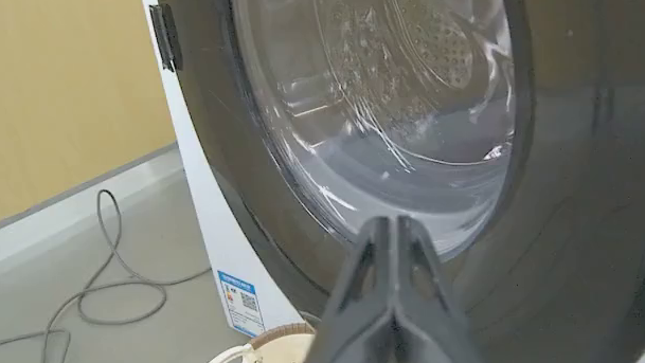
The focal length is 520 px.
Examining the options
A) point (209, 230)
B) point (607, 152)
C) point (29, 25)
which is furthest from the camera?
point (29, 25)

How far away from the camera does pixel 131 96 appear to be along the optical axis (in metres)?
1.225

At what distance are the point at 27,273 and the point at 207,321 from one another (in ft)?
1.418

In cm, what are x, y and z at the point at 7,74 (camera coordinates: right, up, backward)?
(-57.9, 19.7, -102.7)

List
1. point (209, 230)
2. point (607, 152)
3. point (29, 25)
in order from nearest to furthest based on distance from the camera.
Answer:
point (607, 152) < point (209, 230) < point (29, 25)

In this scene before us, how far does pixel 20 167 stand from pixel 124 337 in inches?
17.68

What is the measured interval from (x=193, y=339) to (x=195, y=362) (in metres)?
0.050

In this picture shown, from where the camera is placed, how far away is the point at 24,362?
84.2cm

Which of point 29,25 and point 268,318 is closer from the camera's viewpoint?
point 268,318

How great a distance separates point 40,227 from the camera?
1144mm

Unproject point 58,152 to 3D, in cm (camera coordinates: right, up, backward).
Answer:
(-54.1, 5.7, -113.6)

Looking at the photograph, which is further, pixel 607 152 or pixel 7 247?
pixel 7 247

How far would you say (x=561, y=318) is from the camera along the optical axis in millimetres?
227

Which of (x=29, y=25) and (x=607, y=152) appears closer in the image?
(x=607, y=152)

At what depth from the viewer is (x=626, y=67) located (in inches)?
6.67

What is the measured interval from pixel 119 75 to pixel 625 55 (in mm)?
1170

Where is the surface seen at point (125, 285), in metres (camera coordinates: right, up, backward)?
(-0.359, -0.193, -0.988)

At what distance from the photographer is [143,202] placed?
1271 mm

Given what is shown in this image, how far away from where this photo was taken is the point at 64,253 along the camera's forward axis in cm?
110.7

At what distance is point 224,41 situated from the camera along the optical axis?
497mm

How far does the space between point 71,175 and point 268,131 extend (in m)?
0.810

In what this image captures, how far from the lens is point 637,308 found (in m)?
0.193

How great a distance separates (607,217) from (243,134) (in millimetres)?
391
